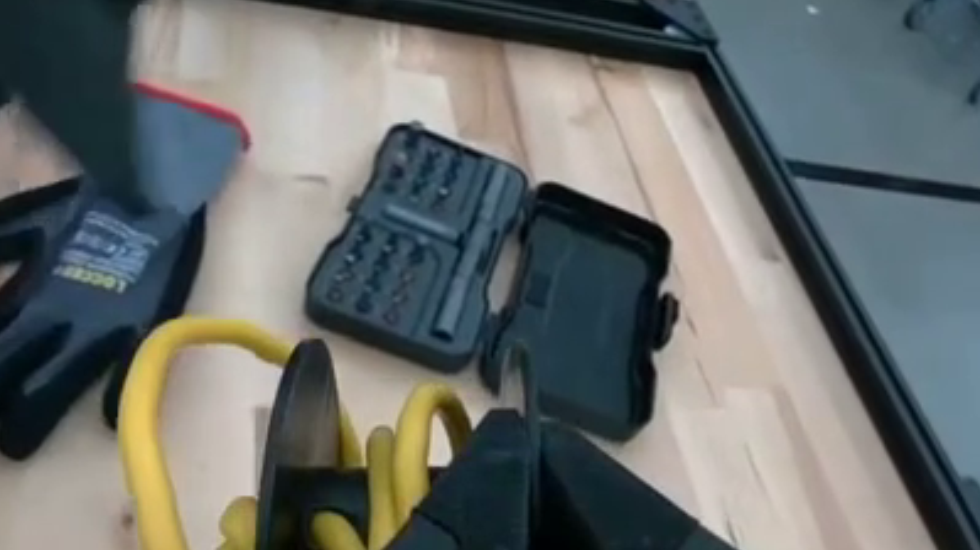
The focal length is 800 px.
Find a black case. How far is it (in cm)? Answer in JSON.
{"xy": [590, 313], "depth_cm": 45.5}
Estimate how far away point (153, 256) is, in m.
0.38
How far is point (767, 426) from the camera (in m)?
0.45
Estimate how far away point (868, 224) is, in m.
2.03
